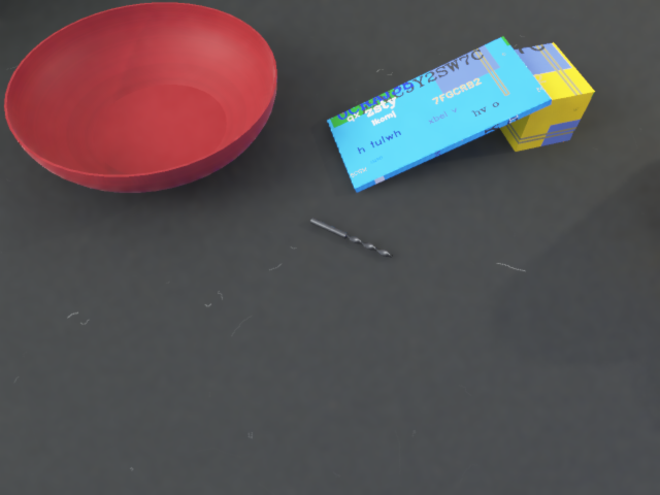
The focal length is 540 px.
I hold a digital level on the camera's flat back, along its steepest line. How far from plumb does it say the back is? 56 deg
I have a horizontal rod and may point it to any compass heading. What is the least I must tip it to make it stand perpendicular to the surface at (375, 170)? 70 deg
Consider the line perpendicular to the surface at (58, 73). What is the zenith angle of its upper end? 54 deg
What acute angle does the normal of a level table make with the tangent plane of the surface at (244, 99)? 57 deg
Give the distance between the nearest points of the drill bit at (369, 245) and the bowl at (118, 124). 5.6 centimetres
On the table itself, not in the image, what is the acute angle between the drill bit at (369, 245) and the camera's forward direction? 62 deg
